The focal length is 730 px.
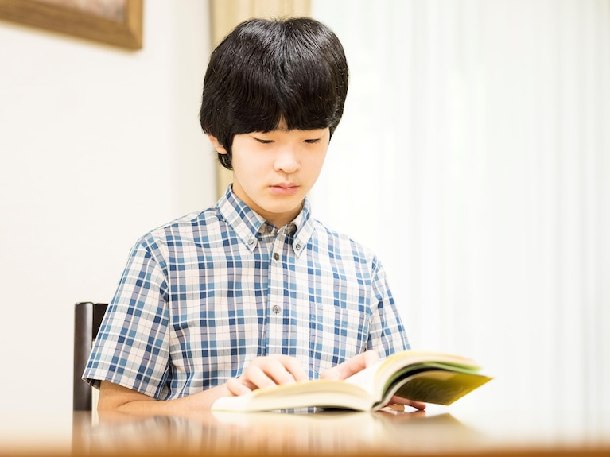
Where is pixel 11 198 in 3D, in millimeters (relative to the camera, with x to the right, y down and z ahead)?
(-712, -73, 1768)

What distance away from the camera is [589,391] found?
3077mm

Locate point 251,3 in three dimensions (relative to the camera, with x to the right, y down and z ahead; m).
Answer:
(-0.16, -0.68, 2.21)

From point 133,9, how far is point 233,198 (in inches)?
39.3

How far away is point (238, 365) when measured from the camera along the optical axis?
1132 mm

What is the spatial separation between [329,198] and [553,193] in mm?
1078

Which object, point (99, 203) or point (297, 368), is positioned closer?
point (297, 368)

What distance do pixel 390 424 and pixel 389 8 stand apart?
2312 mm

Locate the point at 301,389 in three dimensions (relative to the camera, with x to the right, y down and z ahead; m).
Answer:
(0.00, 0.15, 0.70)

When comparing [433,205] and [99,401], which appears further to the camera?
[433,205]

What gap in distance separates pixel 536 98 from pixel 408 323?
112 centimetres

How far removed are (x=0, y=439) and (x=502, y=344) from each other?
2698 millimetres

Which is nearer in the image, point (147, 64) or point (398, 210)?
point (147, 64)

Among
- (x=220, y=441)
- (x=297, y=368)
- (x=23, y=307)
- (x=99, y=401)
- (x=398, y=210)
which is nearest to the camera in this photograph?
(x=220, y=441)

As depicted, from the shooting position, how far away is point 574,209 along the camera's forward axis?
122 inches

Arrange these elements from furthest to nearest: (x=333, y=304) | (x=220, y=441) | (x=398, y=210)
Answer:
(x=398, y=210) > (x=333, y=304) > (x=220, y=441)

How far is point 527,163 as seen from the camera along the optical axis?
9.83 feet

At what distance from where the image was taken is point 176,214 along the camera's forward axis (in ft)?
6.91

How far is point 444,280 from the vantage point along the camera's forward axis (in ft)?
8.98

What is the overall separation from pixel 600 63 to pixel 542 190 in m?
0.65

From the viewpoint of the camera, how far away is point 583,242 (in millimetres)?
3102

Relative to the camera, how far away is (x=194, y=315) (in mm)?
1125

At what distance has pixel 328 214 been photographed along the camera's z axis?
8.19 feet
